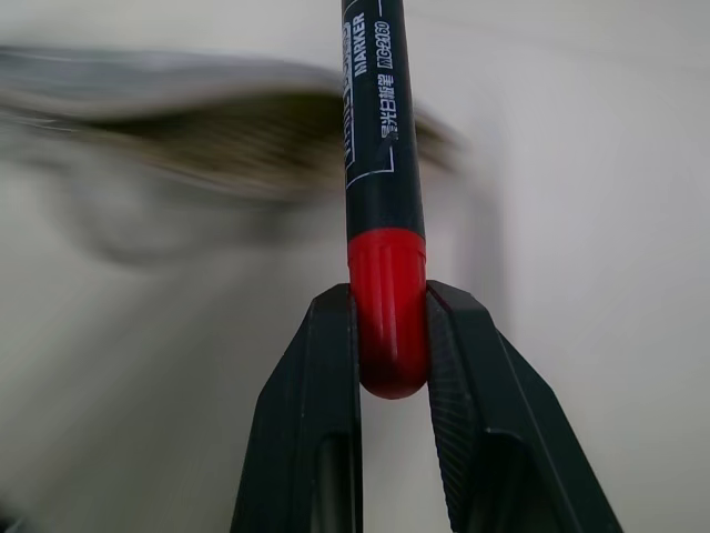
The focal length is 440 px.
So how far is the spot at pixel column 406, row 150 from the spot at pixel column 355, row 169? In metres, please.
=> about 0.013 m
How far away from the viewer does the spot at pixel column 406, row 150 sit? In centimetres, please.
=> about 10.4 cm
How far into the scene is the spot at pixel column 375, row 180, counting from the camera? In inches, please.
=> about 3.9 in
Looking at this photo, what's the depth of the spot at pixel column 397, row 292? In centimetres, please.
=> about 8.8 cm
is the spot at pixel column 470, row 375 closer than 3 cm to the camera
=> no
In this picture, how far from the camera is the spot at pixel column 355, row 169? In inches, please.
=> about 4.1 in
